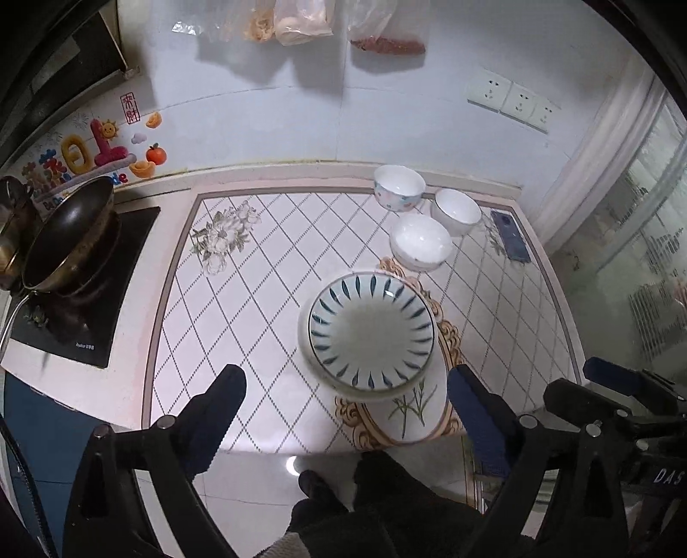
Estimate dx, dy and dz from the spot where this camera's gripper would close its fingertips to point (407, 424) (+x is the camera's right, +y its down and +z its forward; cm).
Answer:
(9.0, 15.6, 20.5)

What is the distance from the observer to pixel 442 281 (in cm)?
46.4

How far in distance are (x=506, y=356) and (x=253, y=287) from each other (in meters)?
0.46

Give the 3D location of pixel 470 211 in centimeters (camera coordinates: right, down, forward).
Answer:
(27.4, -17.3, 50.8)

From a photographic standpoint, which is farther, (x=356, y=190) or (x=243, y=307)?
(x=356, y=190)

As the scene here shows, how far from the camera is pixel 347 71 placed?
36.3 centimetres

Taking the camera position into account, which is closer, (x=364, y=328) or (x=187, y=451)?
(x=187, y=451)

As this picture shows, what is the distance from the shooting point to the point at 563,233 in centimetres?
54.5

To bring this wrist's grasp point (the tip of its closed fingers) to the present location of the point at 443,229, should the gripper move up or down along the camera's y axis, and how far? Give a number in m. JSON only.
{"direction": "up", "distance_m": 0.154}

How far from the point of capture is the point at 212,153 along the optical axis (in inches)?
19.37

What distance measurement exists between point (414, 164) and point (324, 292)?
1.349 feet

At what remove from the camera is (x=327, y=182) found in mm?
576

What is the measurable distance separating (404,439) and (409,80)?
2.038 ft

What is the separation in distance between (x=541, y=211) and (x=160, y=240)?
97.8cm

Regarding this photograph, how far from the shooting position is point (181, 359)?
1.152ft

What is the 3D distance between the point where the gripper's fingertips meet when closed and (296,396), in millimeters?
252

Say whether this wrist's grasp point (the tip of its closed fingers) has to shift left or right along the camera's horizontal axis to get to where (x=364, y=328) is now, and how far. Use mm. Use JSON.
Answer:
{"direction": "right", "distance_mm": 29}

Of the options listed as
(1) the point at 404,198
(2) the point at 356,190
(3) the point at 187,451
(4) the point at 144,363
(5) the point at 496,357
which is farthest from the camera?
(2) the point at 356,190

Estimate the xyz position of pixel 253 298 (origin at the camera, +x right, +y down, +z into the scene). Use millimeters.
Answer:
(-149, 12, 416)

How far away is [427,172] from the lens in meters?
0.58

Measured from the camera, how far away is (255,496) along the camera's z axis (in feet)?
2.63

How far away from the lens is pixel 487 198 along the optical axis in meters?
0.62

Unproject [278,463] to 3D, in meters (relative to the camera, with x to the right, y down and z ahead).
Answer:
(-0.267, 0.701, 0.882)

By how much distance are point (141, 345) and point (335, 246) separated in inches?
15.89

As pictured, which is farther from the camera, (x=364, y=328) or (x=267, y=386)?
(x=364, y=328)

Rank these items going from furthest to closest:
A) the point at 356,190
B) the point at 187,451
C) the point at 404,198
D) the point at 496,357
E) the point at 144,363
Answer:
the point at 356,190, the point at 404,198, the point at 496,357, the point at 144,363, the point at 187,451

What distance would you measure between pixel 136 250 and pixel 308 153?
447 millimetres
